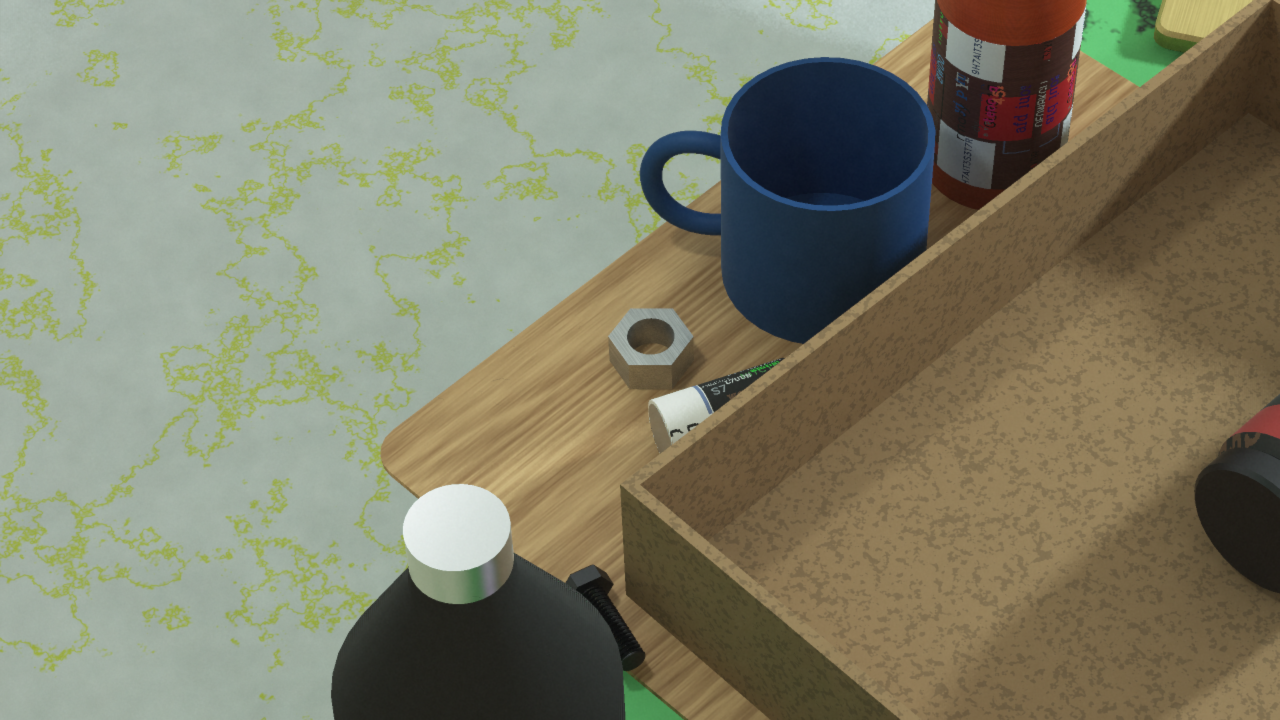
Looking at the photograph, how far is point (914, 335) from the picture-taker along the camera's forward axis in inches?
45.66

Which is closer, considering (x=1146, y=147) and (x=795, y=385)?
(x=795, y=385)

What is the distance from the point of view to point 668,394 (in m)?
1.149

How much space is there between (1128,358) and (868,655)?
194 millimetres

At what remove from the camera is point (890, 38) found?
2407mm

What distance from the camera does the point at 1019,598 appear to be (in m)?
1.109

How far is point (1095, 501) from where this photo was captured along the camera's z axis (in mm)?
1139

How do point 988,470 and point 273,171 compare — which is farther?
point 273,171

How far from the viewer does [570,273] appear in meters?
2.241

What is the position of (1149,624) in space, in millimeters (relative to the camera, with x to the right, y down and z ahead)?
(205, 106, 1099)

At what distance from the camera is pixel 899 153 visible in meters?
1.209

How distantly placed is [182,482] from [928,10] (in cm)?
79.8

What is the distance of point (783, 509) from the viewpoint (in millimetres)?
1140

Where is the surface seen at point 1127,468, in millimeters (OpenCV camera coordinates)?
(205, 46, 1149)

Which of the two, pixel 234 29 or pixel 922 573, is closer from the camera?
pixel 922 573

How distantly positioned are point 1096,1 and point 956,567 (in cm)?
35.4

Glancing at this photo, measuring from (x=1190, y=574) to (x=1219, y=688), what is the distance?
0.055 m

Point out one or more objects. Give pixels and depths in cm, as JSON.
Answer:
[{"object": "nut", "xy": [647, 332], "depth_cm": 119.8}, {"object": "mug", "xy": [813, 159], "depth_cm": 123.6}]
